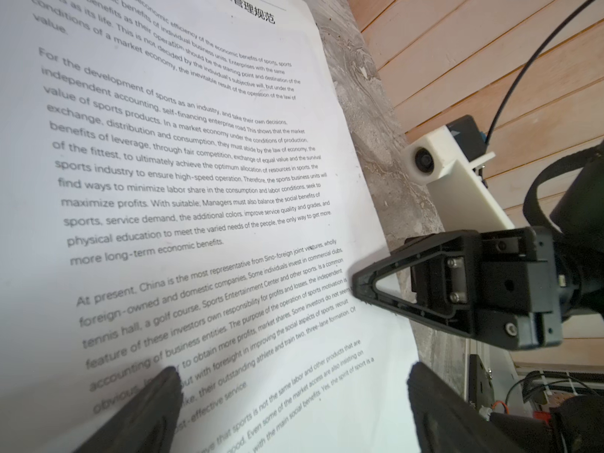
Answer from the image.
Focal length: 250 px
(1) Check whether the distance from the camera to point 426,150 exceeds 30 cm. Return a boolean.
Solution: false
(2) I'm checking: point 297,234 further than 10 cm from the camera? Return a boolean.
Solution: true
(3) How far from the camera would you say point 221,412 is? No need to be exact.
Solution: 10 cm
(4) Between point 147,159 and point 438,110, which is at greater depth?
Solution: point 438,110
(5) How far is it from point 426,150 over to point 147,159? No need to be exact.
Solution: 18 cm
(6) Point 574,136 closer than point 359,284? Return a boolean.
Solution: false
(7) What's the length of the vector from point 297,234 to point 574,136? No need to be exact.
Solution: 50 cm
